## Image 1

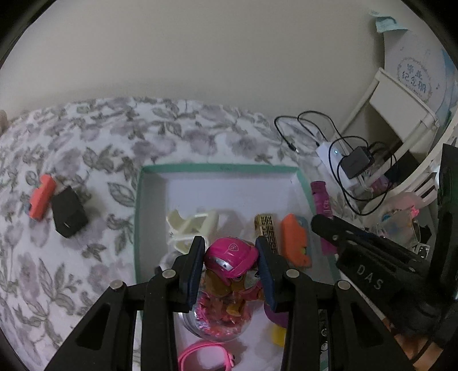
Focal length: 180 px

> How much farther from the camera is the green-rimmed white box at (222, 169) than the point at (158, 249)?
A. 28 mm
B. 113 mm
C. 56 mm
C
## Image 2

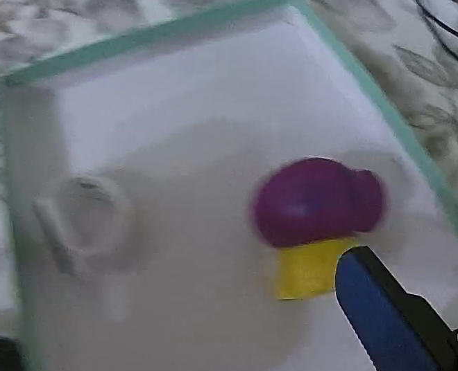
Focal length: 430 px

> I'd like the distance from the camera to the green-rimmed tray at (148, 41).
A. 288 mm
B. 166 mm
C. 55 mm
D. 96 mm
A
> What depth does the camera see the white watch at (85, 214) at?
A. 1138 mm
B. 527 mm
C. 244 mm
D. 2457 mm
C
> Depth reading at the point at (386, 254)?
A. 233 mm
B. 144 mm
A
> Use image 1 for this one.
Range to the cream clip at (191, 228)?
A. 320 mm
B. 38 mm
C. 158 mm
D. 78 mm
C
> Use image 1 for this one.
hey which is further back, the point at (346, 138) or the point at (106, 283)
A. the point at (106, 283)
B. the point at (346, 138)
B
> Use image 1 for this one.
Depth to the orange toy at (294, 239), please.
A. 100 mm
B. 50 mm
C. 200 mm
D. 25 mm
C
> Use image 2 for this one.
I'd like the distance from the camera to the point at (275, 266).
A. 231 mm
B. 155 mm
A
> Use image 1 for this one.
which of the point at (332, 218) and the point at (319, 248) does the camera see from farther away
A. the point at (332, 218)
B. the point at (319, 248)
B
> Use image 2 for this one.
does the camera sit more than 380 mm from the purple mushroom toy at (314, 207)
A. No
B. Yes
A
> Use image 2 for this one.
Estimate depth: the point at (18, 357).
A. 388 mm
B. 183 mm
B
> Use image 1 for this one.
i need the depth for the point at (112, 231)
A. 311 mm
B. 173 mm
B
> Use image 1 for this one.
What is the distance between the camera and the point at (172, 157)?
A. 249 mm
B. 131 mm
A
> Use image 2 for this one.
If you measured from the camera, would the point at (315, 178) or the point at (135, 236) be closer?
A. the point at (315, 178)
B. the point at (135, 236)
A
